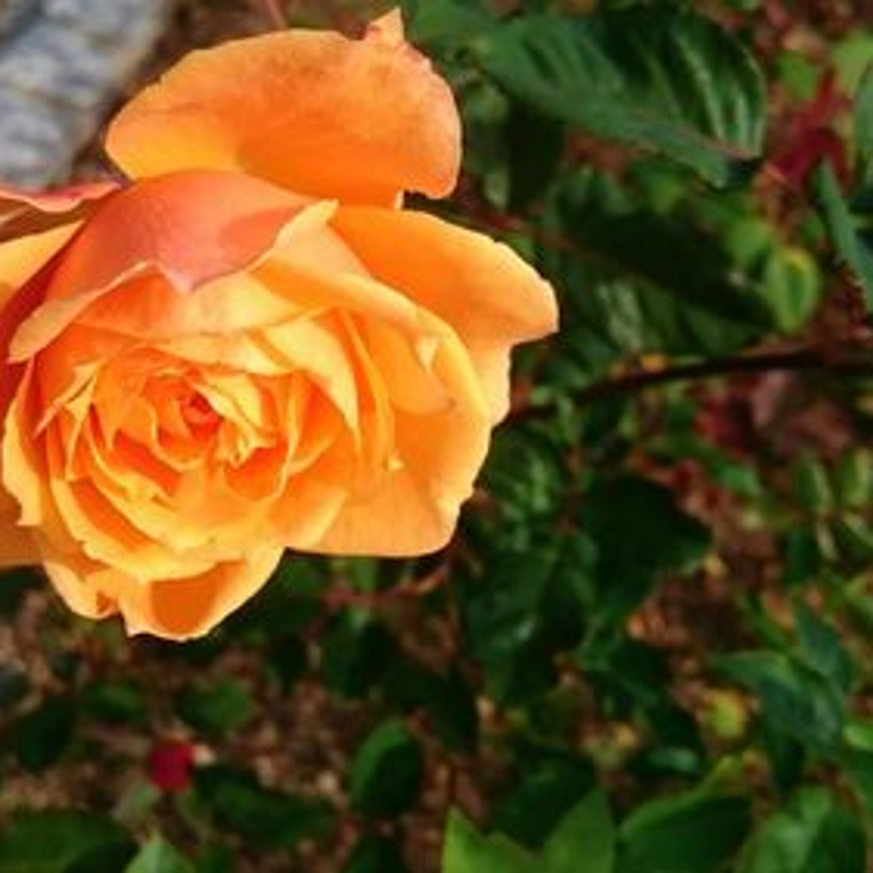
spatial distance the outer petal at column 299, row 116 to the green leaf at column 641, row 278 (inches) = 6
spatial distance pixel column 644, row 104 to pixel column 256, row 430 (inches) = 5
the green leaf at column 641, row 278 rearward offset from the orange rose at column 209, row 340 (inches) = 6
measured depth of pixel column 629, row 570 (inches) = 19
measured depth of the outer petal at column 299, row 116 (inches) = 13
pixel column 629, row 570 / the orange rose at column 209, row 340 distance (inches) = 8
